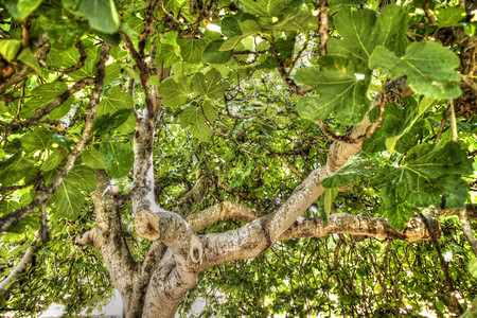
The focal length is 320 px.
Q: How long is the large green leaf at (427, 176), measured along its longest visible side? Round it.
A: 9 in.
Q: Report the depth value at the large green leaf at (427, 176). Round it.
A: 30 in.
